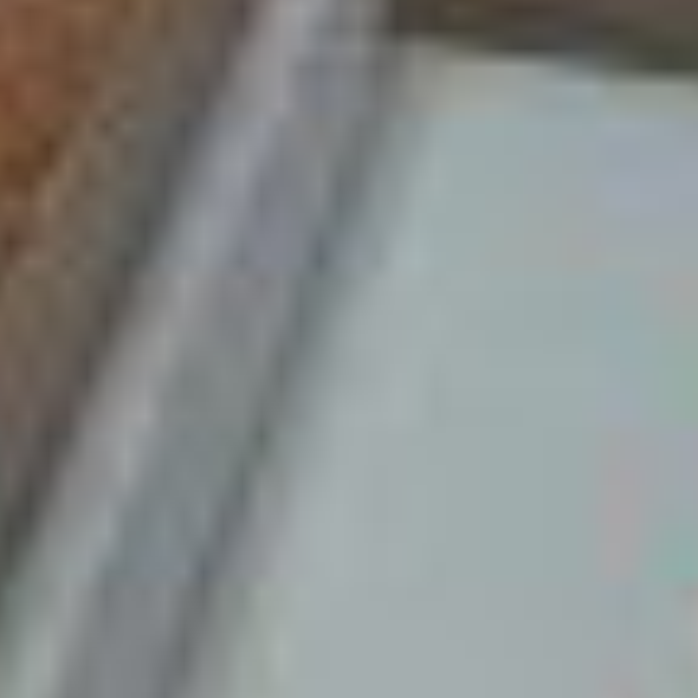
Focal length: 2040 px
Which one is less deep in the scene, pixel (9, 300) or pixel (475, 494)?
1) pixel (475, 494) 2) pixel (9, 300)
2
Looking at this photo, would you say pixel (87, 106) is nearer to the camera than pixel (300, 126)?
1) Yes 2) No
1
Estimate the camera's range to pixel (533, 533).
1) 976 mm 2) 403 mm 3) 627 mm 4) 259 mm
2
